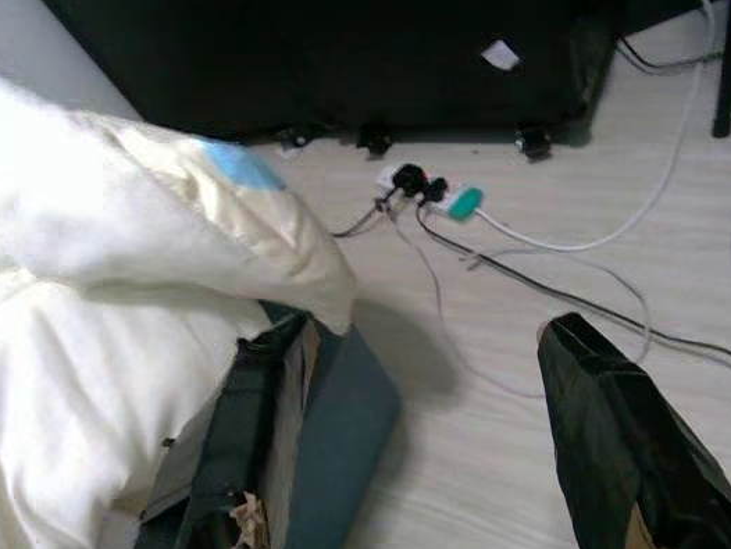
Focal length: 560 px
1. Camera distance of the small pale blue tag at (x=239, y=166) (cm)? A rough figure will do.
34cm
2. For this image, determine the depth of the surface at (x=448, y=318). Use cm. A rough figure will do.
74cm
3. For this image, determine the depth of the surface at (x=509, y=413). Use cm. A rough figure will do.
63cm
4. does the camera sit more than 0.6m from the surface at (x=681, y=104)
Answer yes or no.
yes
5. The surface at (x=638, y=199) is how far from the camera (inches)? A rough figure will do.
29in
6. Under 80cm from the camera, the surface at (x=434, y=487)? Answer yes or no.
yes
